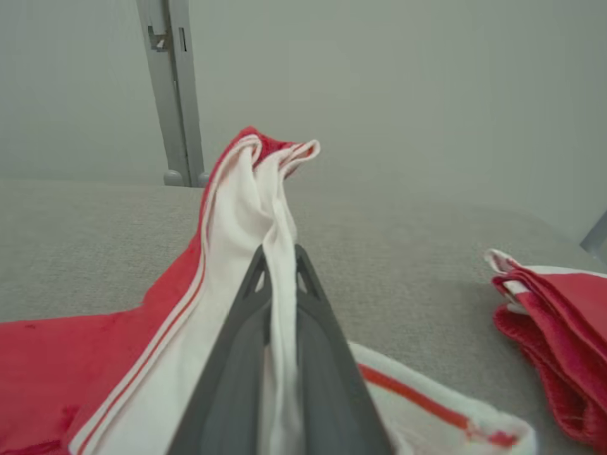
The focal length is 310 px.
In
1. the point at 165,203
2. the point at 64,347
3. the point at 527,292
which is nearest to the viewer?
the point at 64,347

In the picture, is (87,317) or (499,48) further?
(499,48)

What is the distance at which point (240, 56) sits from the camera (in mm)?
523

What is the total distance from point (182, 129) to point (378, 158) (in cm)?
39.7

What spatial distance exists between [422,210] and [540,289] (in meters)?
0.18

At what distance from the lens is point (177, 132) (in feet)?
1.95

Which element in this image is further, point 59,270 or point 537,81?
point 537,81

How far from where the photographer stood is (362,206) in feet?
1.18

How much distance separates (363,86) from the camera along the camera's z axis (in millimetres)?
567

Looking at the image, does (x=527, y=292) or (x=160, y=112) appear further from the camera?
(x=160, y=112)

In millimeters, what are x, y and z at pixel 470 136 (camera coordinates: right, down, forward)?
(320, -177, 636)

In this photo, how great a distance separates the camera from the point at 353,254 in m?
0.28

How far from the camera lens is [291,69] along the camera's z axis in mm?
541

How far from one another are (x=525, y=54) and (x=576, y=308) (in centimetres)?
54.8

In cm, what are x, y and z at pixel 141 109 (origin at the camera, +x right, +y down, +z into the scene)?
(-30.8, -22.6, 56.1)

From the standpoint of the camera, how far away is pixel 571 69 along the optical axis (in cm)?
57.1

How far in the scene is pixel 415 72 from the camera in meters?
0.56

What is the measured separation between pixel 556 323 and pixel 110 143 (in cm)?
70.9

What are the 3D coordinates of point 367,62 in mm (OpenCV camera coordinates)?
(108, -282, 544)

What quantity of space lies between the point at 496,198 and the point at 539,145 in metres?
0.13

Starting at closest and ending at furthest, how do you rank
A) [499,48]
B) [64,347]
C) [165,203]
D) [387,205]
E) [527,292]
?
[64,347]
[527,292]
[165,203]
[387,205]
[499,48]

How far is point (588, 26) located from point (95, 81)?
33.43 inches

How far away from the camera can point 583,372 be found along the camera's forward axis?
169mm
